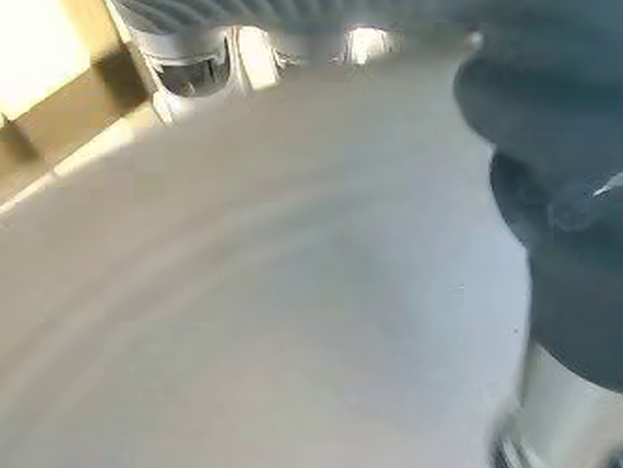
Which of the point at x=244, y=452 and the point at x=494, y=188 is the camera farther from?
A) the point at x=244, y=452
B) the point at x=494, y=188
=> A) the point at x=244, y=452
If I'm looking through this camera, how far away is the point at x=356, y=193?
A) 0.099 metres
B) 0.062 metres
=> A) 0.099 metres
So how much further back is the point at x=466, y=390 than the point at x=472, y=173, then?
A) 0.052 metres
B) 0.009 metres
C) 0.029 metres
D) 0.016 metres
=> C) 0.029 metres
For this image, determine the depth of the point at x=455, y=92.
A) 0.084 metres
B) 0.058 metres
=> A) 0.084 metres
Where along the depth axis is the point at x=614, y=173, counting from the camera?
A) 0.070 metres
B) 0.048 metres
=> A) 0.070 metres
